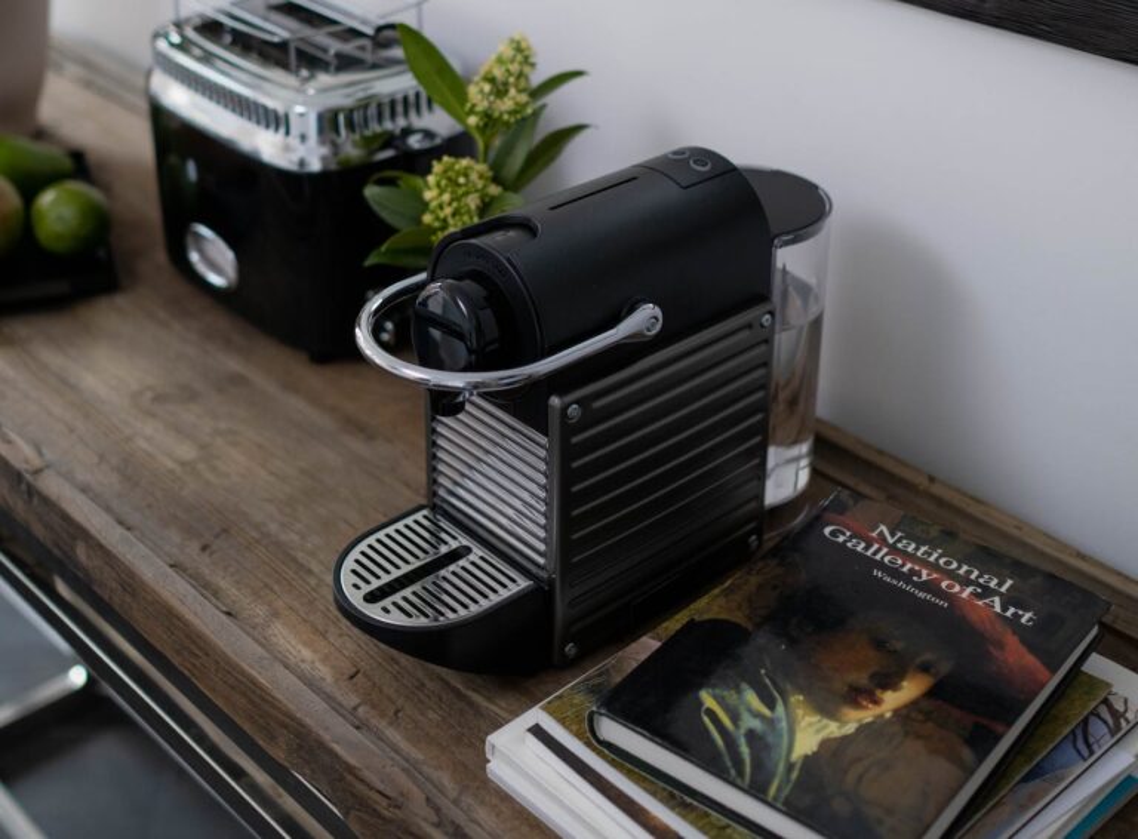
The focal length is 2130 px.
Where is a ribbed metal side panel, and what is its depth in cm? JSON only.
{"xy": [660, 464], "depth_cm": 108.7}
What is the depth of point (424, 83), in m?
1.28
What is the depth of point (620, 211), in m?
1.05
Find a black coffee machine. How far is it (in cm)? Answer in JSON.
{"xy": [575, 418], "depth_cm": 102.6}
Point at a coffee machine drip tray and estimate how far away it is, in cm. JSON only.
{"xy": [424, 574], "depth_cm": 108.9}
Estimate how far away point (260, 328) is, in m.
1.40
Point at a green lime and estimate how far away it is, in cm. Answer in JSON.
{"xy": [70, 218], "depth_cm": 143.1}
